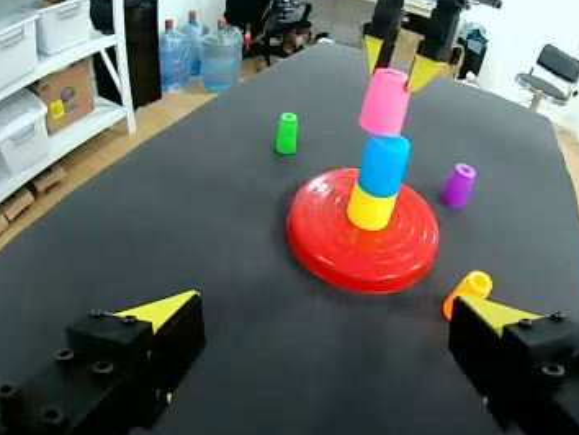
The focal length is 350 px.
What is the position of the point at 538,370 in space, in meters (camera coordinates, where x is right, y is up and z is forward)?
(0.057, -0.039, 0.061)

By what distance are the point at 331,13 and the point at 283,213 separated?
2.981 metres

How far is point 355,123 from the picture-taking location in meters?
0.569

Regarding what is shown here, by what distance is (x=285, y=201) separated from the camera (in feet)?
1.359

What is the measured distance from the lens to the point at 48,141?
1258 millimetres

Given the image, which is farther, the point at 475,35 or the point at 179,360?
the point at 475,35

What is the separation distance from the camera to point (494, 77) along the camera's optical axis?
2.424 metres

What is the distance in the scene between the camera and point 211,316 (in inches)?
11.71

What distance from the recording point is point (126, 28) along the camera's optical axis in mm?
1511

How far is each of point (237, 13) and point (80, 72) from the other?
3.795 ft

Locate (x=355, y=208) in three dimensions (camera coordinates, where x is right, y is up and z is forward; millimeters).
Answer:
(68, 9, 353)

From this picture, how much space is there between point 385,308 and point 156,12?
6.483 feet

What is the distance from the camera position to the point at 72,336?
0.239 feet

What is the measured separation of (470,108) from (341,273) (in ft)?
1.919

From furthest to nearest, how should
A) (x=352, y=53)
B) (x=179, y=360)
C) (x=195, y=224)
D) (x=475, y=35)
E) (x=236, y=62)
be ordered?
(x=475, y=35)
(x=236, y=62)
(x=352, y=53)
(x=195, y=224)
(x=179, y=360)

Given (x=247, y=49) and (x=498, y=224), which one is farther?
(x=247, y=49)

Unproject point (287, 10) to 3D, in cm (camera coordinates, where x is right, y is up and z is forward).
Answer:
(-4.5, 140.5, 205.7)

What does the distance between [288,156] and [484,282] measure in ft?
1.020

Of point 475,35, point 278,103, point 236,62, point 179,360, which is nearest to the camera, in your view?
point 179,360

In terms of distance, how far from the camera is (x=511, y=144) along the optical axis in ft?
1.895

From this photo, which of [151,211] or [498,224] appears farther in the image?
[498,224]

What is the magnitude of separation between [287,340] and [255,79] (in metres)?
0.543

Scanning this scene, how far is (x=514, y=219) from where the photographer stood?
1.376 feet
